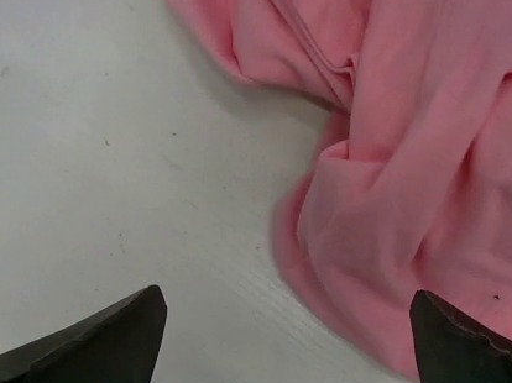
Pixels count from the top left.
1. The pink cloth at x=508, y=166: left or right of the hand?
Right.
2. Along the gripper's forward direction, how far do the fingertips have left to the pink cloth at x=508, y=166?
Roughly 4.1 cm.
